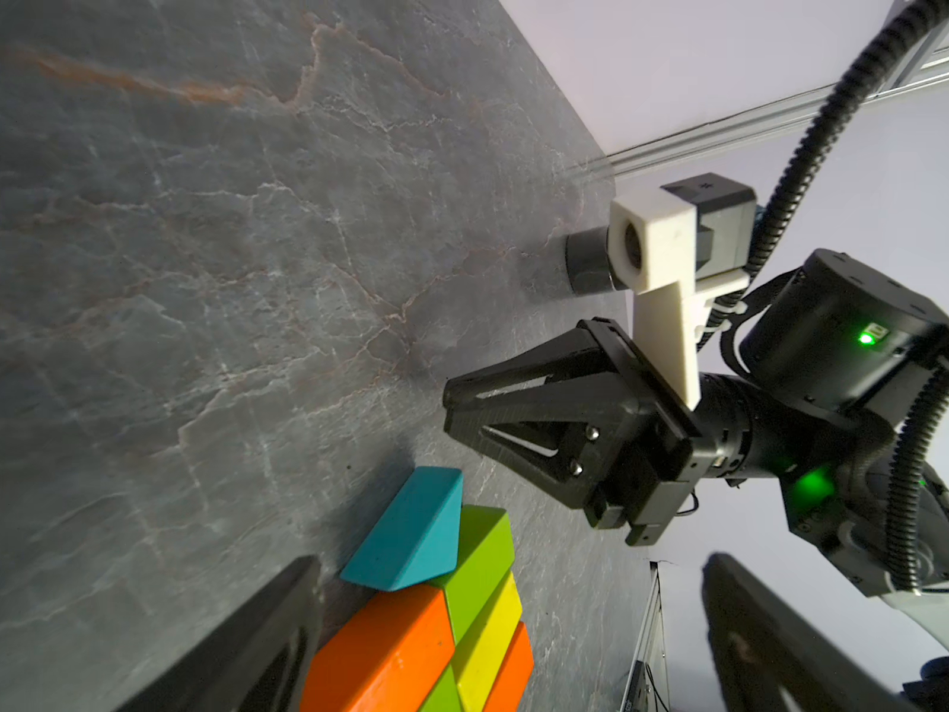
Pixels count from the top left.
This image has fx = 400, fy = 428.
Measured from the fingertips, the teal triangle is 80mm away.
